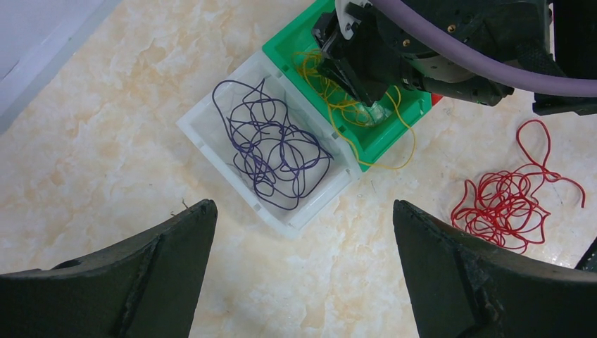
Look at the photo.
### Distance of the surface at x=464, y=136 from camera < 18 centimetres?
No

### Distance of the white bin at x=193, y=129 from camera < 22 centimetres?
No

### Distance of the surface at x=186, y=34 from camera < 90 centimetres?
Yes

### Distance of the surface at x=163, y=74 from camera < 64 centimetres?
Yes

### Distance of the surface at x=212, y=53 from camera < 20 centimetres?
No

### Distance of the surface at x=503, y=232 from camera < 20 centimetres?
No

